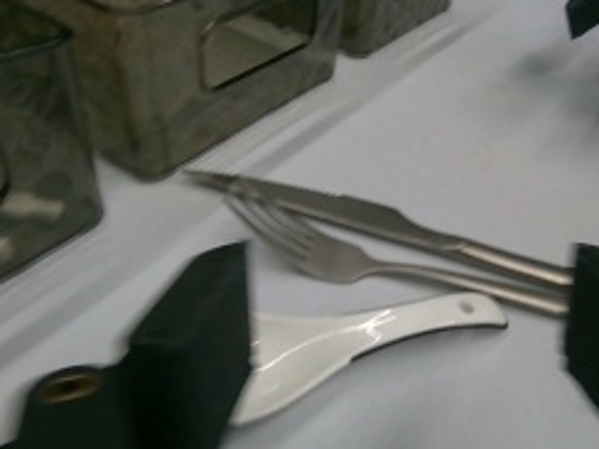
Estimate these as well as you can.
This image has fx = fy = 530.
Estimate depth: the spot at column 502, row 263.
~8.4 in
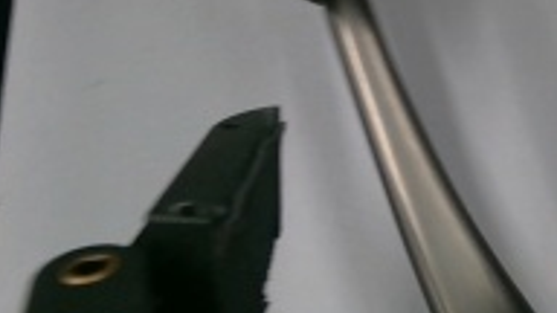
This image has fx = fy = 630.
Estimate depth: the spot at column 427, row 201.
~4.8 in
